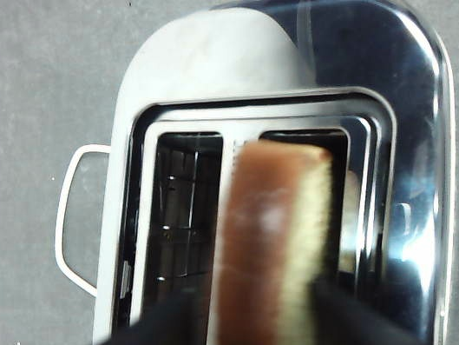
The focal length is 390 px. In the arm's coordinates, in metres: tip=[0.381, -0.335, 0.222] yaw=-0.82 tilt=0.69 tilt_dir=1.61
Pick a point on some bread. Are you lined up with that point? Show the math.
Bread: pixel (272, 261)
Going straight down, the gripper lands at: (256, 288)
Offset right in the picture: about 0.006 m
Offset up in the picture: about 0.009 m
Picture right, in the arm's axes = (cos(yaw), sin(yaw)) = (cos(-0.82), sin(-0.82)) = (0.682, -0.731)
Picture up, in the arm's axes = (-sin(yaw), cos(yaw)) = (0.731, 0.682)
Move = offset right * picture right + offset up * picture up = 0.006 * (0.682, -0.731) + 0.009 * (0.731, 0.682) = (0.011, 0.002) m
Target = tip + move = (0.381, -0.335) + (0.011, 0.002) = (0.392, -0.333) m
Distance to move = sqrt(0.011^2 + 0.002^2) = 0.011 m
Lined up (within 0.02 m)? 0.011 < 0.02, so yes
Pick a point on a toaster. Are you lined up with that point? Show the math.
Toaster: pixel (422, 174)
Going straight down, the gripper lands at: (256, 288)
Offset right in the picture: about 0.050 m
Offset up in the picture: about 0.037 m
Picture right, in the arm's axes = (cos(yaw), sin(yaw)) = (cos(-0.82), sin(-0.82)) = (0.682, -0.731)
Picture up, in the arm's axes = (-sin(yaw), cos(yaw)) = (0.731, 0.682)
Move = offset right * picture right + offset up * picture up = 0.050 * (0.682, -0.731) + 0.037 * (0.731, 0.682) = (0.061, -0.011) m
Target = tip + move = (0.381, -0.335) + (0.061, -0.011) = (0.442, -0.346) m
Distance to move = sqrt(0.061^2 + (-0.011)^2) = 0.062 m
Lined up (within 0.02 m)? 0.062 >= 0.02, so no
